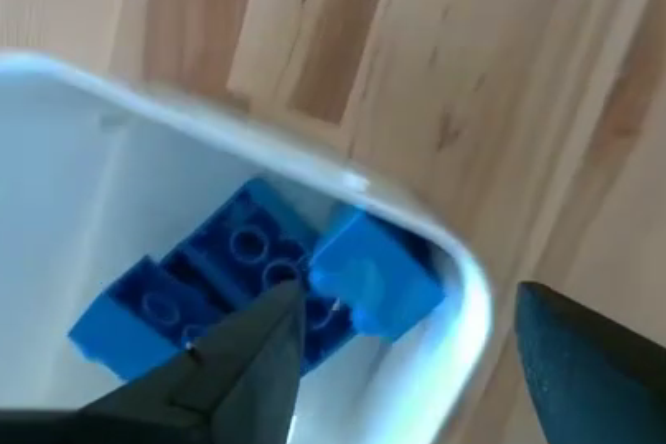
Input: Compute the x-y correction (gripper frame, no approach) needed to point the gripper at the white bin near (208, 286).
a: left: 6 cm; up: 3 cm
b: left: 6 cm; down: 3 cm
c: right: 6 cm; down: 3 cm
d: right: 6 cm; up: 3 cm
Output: b
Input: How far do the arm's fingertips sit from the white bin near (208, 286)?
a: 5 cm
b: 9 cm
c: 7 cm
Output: b
